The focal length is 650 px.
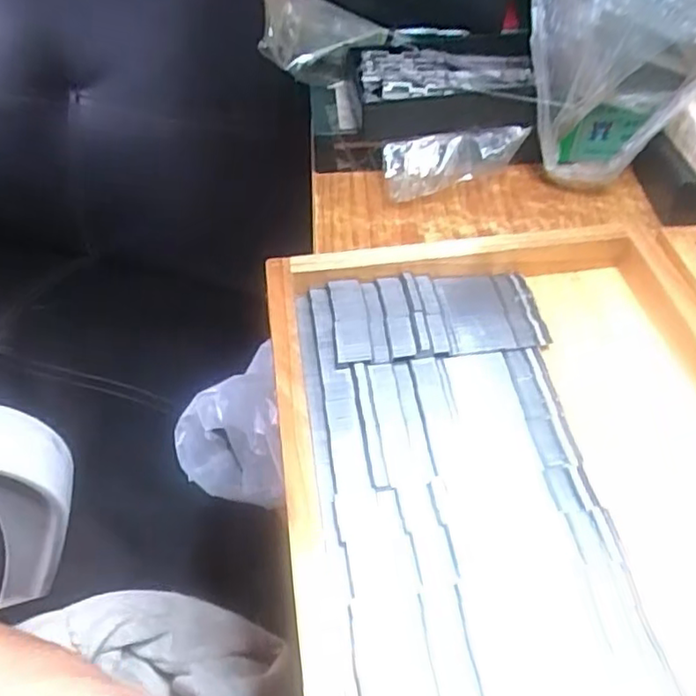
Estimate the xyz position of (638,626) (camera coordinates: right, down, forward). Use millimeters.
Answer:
(100, 96, 224)

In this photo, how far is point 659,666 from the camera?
0.708 feet

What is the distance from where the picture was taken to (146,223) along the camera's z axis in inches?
36.83

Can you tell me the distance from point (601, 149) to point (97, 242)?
0.787 metres

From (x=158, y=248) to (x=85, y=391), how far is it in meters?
0.285

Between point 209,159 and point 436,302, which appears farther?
point 209,159

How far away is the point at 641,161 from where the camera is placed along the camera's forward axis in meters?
0.402

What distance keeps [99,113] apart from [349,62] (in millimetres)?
566

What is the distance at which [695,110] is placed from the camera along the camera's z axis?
1.160 ft

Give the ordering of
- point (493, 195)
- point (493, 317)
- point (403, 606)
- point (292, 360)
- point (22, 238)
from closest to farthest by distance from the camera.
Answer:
point (403, 606)
point (292, 360)
point (493, 317)
point (493, 195)
point (22, 238)

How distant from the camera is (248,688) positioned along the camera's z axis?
0.313m

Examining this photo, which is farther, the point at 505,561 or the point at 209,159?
the point at 209,159

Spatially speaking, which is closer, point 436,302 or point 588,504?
point 588,504

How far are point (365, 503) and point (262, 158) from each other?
63.6cm

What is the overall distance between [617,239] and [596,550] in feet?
0.549

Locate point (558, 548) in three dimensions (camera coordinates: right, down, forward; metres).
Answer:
(0.078, 0.075, 0.241)

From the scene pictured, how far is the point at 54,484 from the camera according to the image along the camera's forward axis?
0.463 meters

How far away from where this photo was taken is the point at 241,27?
27.28 inches

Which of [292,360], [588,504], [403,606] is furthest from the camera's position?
[292,360]

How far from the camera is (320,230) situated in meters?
0.382

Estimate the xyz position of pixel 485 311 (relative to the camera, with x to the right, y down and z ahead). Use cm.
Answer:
(6.9, -1.8, 32.2)

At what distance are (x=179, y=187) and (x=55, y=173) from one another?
7.61 inches

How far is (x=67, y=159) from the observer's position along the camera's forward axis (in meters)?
0.921
